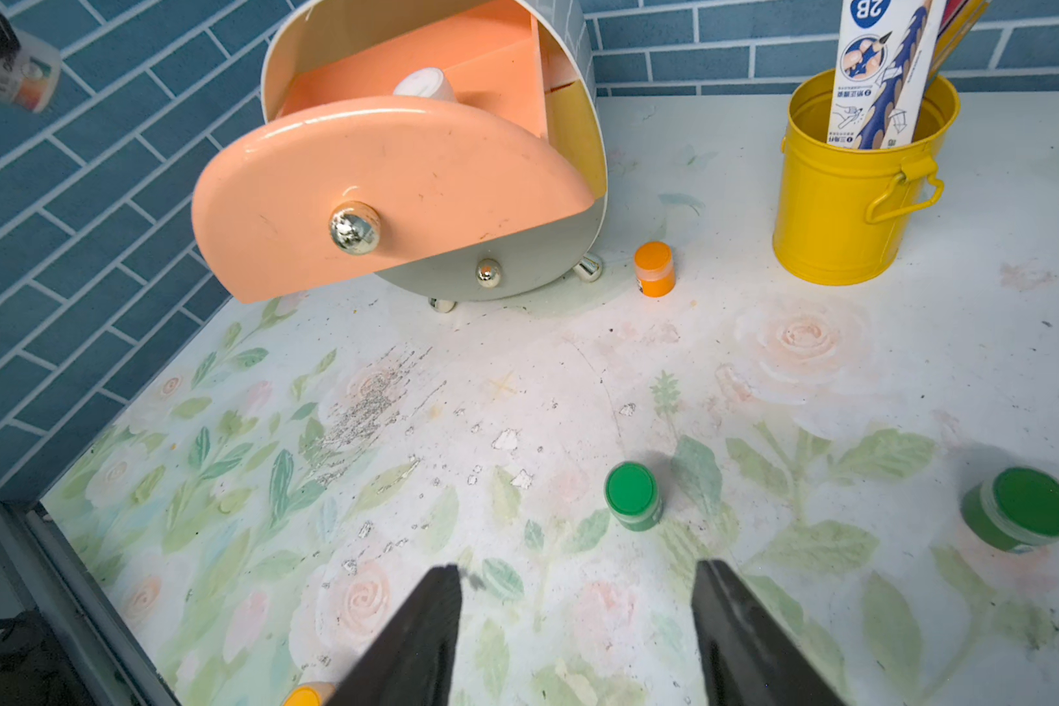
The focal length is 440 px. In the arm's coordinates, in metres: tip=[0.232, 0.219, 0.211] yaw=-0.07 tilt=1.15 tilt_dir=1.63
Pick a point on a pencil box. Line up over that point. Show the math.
Pencil box: pixel (894, 42)
Spot straight below the gripper: (666, 657)
Error right in the picture ≈ 0.179 m
Error up in the picture ≈ 0.258 m
Picture right, in the arm's axes = (cos(yaw), sin(yaw)) = (cos(-0.07), sin(-0.07)) = (0.998, -0.070)
Picture up, in the arm's axes = (-sin(yaw), cos(yaw)) = (0.070, 0.998)
Move = error right × picture right + error up × picture up = 0.179 × (0.998, -0.070) + 0.258 × (0.070, 0.998) = (0.197, 0.245) m
New position = tip + move = (0.232, 0.219) + (0.197, 0.245) = (0.429, 0.464) m
Length of the move = √(0.197² + 0.245²) = 0.314 m
Lined up to begin with (within 0.02 m)? 0.314 ≥ 0.02, so no
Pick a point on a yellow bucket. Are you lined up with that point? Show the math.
Yellow bucket: pixel (845, 197)
Spot straight below the gripper: (666, 657)
Error right in the picture ≈ 0.156 m
Error up in the picture ≈ 0.228 m
Picture right, in the arm's axes = (cos(yaw), sin(yaw)) = (cos(-0.07), sin(-0.07)) = (0.998, -0.070)
Picture up, in the arm's axes = (-sin(yaw), cos(yaw)) = (0.070, 0.998)
Move = error right × picture right + error up × picture up = 0.156 × (0.998, -0.070) + 0.228 × (0.070, 0.998) = (0.172, 0.217) m
New position = tip + move = (0.232, 0.219) + (0.172, 0.217) = (0.404, 0.436) m
Length of the move = √(0.172² + 0.217²) = 0.277 m
Lined up (within 0.02 m)? 0.277 ≥ 0.02, so no
